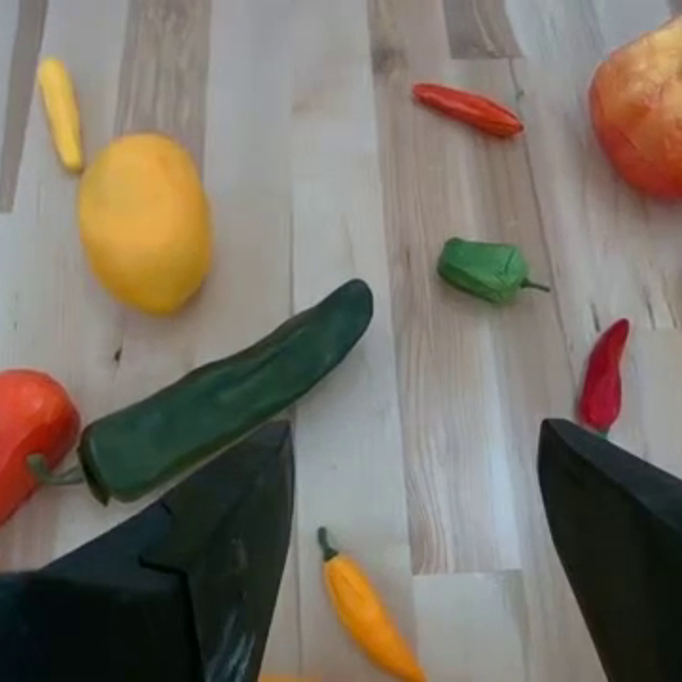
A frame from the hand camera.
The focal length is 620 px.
When adding a border on one side to centre the lemon near (146, 218), which side gets the border, right or left?
[A] right
[B] left
B
If the dark cucumber near (230, 387) were slid sideways to the nearer side edge of the photo, which edge would it reach, right or left?
[A] left
[B] right
A
